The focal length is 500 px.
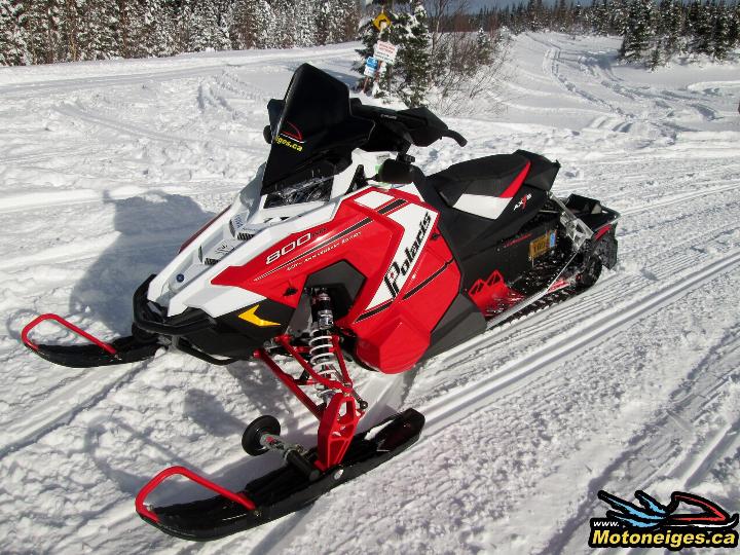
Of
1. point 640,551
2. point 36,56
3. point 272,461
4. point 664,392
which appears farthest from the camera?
point 36,56

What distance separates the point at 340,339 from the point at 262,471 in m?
0.79

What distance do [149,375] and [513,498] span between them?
2086mm

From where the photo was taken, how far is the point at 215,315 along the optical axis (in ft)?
7.27

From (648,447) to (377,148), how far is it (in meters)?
2.10

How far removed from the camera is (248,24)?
5141cm

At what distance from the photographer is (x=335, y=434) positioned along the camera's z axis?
7.29 ft

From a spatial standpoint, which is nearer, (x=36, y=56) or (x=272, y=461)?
(x=272, y=461)

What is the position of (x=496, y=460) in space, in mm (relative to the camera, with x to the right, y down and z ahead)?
(629, 909, 2498)

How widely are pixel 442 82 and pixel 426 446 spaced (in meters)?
18.0

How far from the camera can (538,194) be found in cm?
405

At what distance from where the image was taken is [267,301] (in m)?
2.30

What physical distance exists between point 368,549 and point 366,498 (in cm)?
26

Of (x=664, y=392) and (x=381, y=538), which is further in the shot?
(x=664, y=392)

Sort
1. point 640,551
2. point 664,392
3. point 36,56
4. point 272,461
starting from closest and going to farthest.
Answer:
point 640,551, point 272,461, point 664,392, point 36,56

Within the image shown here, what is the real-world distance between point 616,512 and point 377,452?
1.07m

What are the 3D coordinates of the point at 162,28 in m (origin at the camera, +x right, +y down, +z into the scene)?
(-17.24, -20.74, 41.97)

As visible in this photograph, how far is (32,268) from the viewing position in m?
3.99

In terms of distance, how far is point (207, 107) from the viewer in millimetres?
11891

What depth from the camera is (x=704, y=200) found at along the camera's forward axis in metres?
7.02

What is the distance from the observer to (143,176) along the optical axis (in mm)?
6578

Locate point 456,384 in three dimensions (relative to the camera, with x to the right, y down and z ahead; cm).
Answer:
(53, 65, 307)

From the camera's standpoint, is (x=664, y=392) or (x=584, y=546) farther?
(x=664, y=392)
